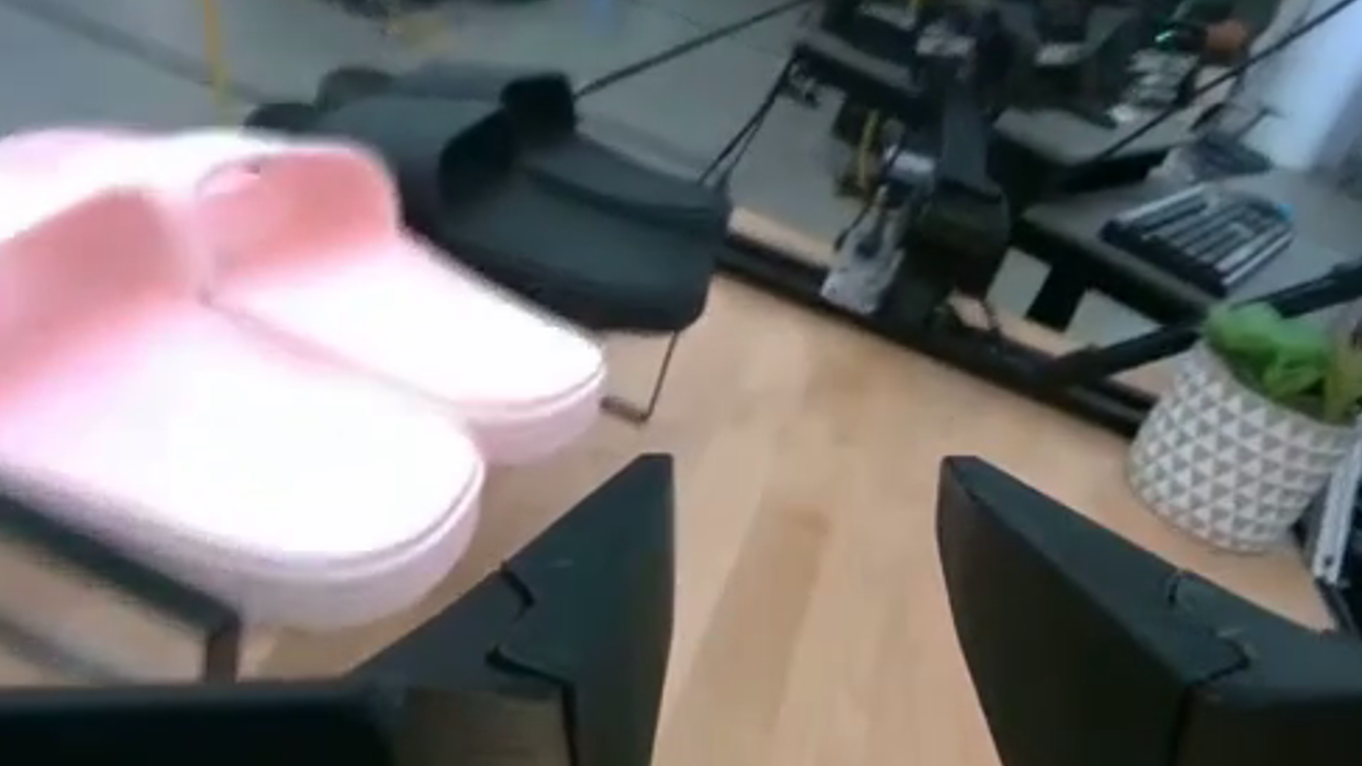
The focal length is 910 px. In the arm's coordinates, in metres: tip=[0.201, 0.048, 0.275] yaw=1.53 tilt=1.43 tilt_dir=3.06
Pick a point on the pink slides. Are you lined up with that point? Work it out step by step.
Pink slides: at (174, 367)
Spot straight below the gripper: below the image
Offset right in the image ≈ -0.149 m
Offset up in the image ≈ 0.137 m
Image right, in the arm's axes = (cos(yaw), sin(yaw)) = (cos(1.53), sin(1.53)) = (0.041, 0.999)
Image up, in the arm's axes = (-sin(yaw), cos(yaw)) = (-0.999, 0.041)
Move = offset right * image right + offset up * image up = -0.149 * (0.041, 0.999) + 0.137 * (-0.999, 0.041) = (-0.143, -0.143) m
Goal = tip + move = (0.201, 0.048) + (-0.143, -0.143) = (0.058, -0.095) m
Distance to move = sqrt((-0.143)^2 + (-0.143)^2) = 0.202 m
Lined up (within 0.02 m)? 0.202 >= 0.02, so no
